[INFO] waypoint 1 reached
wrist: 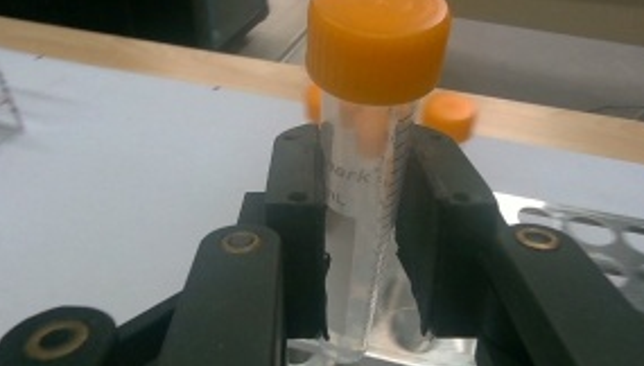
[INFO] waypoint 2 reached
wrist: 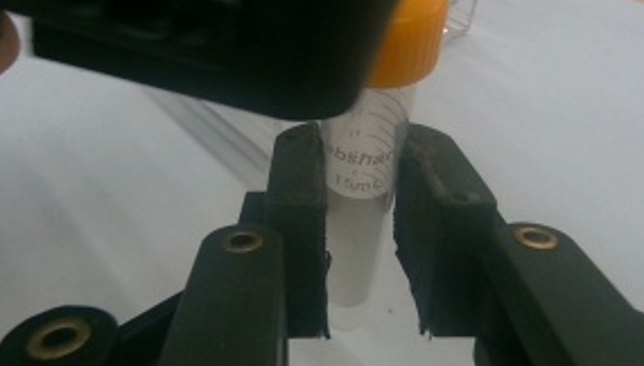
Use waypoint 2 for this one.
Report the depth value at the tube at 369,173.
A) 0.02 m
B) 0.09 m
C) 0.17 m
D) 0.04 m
B) 0.09 m
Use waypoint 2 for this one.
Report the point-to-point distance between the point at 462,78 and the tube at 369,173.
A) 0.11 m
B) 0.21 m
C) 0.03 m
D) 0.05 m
B) 0.21 m
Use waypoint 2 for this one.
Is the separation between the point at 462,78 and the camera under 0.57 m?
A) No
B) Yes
B) Yes
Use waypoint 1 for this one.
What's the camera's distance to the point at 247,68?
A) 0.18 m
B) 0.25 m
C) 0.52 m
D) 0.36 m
C) 0.52 m
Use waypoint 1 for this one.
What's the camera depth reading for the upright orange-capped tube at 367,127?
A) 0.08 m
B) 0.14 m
A) 0.08 m
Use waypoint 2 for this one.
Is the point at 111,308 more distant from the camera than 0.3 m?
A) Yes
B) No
B) No
